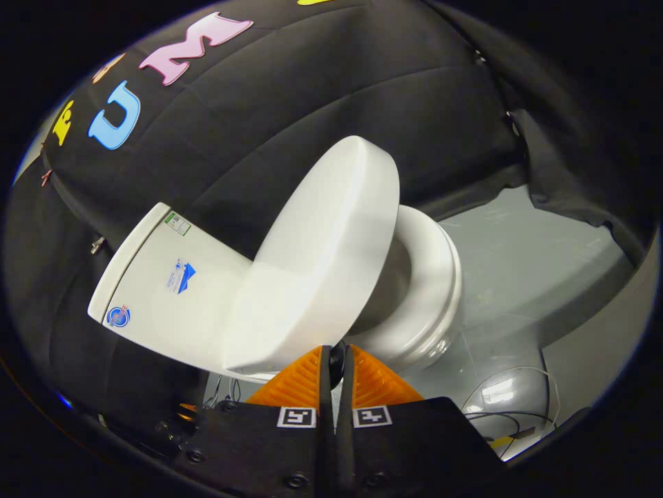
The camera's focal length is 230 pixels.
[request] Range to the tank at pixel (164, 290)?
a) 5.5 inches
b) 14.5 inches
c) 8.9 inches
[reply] b
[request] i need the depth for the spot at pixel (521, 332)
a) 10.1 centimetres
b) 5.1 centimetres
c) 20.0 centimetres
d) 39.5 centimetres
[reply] d
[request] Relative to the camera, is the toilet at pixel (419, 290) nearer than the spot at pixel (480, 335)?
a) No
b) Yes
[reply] b
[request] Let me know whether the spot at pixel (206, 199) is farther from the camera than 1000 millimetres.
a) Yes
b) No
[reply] b
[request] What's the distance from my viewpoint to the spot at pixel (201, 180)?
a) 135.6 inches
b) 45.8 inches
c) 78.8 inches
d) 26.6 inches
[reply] d
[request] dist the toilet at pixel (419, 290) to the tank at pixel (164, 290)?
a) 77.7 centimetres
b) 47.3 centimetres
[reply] b
